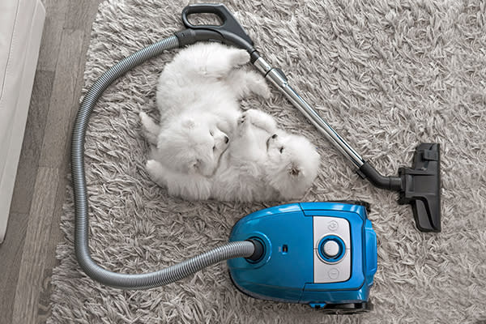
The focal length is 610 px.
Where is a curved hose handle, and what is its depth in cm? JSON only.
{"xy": [223, 15], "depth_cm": 170.9}
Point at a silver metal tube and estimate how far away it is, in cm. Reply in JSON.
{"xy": [308, 111], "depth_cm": 165.7}
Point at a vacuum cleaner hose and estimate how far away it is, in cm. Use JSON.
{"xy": [83, 193], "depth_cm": 160.4}
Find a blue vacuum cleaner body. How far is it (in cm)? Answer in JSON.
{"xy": [309, 255], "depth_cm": 142.1}
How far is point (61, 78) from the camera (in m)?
1.709
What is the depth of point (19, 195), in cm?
165.6
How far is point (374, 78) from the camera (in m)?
1.724
